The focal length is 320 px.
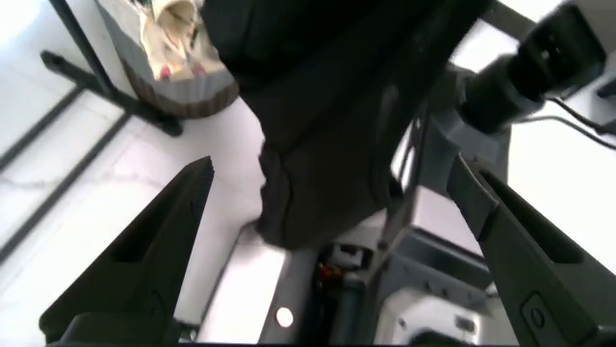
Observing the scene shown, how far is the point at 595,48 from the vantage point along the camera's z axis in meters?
0.29

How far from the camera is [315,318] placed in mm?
539

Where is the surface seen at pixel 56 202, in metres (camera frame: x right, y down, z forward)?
(-0.578, 0.064, 0.719)

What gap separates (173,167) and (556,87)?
2.555 ft

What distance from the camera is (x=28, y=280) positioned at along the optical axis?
2.145 feet

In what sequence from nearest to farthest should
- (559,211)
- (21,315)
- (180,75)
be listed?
(180,75) < (21,315) < (559,211)

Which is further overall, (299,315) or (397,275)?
(299,315)

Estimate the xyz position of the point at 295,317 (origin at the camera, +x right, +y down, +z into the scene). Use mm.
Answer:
(-17, 235, 519)

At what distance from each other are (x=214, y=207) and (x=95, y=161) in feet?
1.02

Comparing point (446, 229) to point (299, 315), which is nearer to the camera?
point (446, 229)

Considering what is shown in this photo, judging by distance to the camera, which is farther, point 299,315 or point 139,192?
point 139,192

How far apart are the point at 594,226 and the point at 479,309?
1025 millimetres

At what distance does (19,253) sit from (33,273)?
0.05 meters

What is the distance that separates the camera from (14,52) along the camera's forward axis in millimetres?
810

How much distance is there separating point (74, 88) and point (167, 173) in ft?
1.10

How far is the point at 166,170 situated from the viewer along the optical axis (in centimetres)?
80.5

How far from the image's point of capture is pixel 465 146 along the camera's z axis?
16.27 inches

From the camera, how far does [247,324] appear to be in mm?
496

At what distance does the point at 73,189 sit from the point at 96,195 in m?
0.05

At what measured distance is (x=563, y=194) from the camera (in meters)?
1.07

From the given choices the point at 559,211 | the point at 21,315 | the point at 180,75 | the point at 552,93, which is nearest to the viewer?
the point at 552,93

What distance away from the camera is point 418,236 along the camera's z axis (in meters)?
0.35

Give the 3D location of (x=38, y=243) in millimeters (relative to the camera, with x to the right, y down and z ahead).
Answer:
(-586, 149, 682)
